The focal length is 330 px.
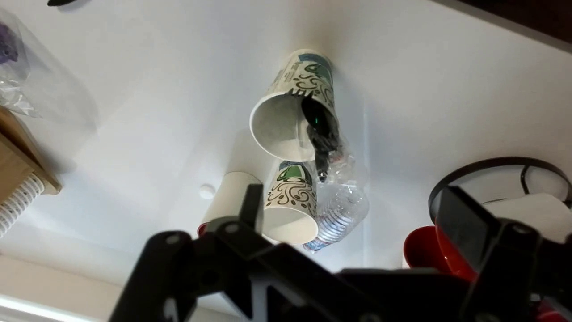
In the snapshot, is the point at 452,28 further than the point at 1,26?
No

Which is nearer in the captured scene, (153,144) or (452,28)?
(452,28)

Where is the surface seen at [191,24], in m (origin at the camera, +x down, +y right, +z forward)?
(-0.157, -0.111, 0.377)

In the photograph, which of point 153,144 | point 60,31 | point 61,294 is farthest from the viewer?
point 61,294

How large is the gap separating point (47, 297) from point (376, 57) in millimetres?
1106

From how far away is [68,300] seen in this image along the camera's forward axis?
37.55 inches

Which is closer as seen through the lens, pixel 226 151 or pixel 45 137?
pixel 226 151

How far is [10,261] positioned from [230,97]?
39.26 inches

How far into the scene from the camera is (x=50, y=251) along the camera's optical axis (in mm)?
908

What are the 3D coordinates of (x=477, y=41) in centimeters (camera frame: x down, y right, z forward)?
(-12.5, 19.8, 34.2)

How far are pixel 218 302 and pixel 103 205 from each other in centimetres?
45.6

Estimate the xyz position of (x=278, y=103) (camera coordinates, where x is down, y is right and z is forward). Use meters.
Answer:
(-0.057, -0.009, 0.322)

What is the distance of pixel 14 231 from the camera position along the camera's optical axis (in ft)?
2.79

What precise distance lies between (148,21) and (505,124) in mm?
446

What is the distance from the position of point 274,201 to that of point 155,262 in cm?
32.1

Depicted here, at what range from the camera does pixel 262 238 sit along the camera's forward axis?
0.360ft

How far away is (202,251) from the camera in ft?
0.36

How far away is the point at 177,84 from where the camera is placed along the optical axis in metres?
0.44

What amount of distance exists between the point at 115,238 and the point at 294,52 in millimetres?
667

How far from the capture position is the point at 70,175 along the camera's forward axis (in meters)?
0.63

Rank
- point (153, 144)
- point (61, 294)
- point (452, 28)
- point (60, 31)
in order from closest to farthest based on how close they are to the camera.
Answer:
point (452, 28) → point (60, 31) → point (153, 144) → point (61, 294)

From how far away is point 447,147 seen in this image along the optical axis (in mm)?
441

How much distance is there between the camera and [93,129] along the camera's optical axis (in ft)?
1.74
